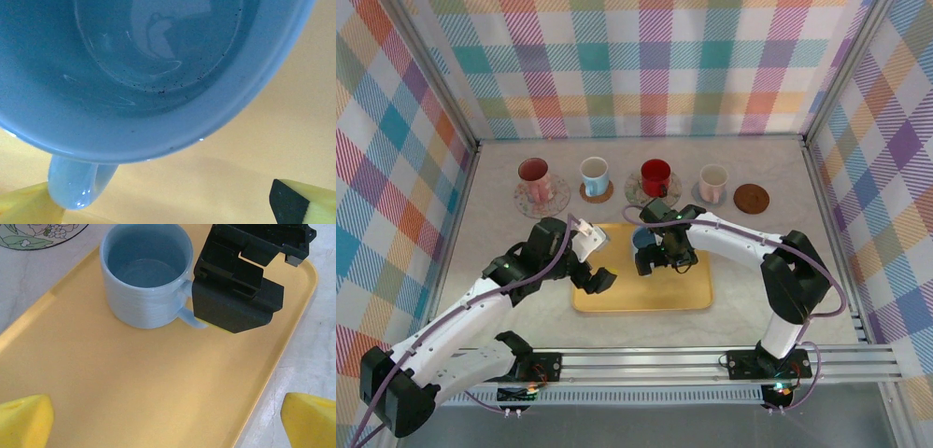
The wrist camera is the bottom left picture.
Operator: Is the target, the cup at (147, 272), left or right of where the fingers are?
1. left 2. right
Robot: 1
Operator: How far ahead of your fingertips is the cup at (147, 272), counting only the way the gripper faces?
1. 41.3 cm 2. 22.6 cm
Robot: 2
